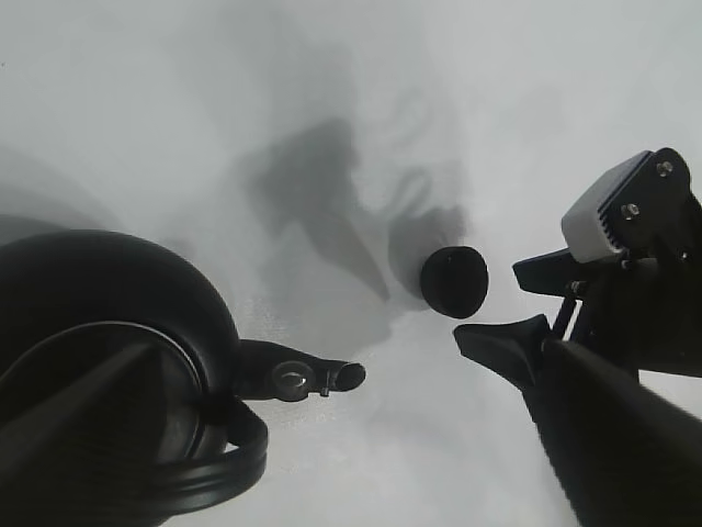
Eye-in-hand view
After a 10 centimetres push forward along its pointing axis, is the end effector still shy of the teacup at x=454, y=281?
yes
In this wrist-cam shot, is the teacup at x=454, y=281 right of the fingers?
yes
